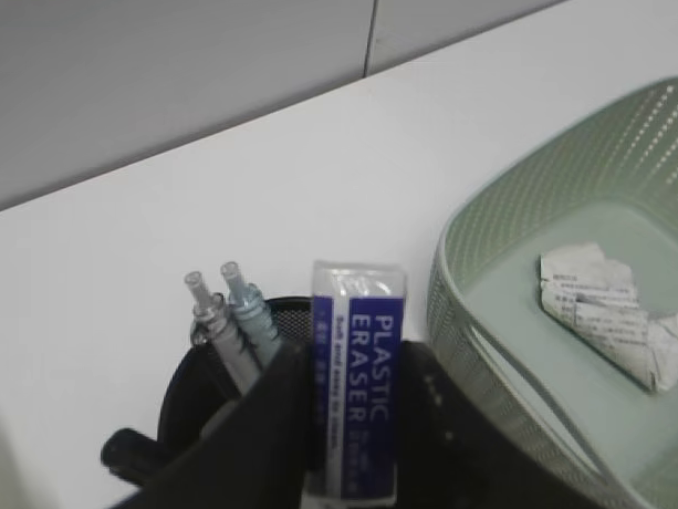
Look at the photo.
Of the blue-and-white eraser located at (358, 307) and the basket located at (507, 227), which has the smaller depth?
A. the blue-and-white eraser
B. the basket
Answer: A
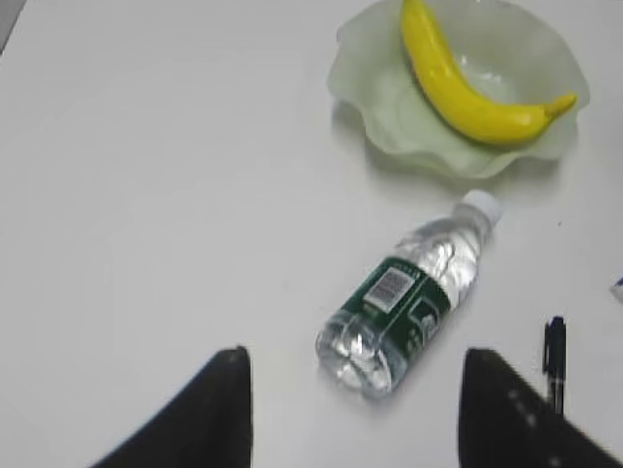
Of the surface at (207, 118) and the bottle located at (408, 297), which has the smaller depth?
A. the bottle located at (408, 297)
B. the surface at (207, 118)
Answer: A
